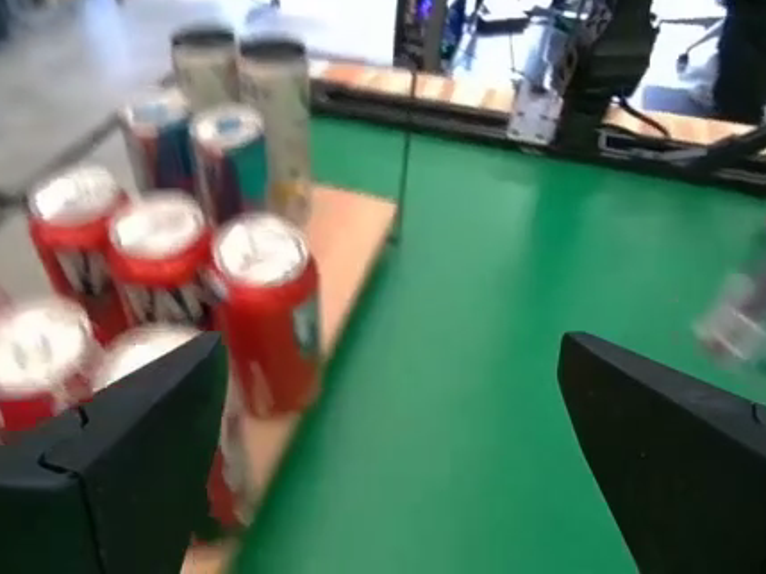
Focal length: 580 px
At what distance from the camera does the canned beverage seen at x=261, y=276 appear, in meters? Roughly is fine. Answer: 0.31 meters.
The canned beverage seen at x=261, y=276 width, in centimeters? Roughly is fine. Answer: 6 centimeters.
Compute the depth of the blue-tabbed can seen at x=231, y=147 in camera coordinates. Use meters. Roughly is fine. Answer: 0.40 meters.
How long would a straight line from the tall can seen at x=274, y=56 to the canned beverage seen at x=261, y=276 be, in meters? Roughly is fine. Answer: 0.23 meters.
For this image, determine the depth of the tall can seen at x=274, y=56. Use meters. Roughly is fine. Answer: 0.46 meters.
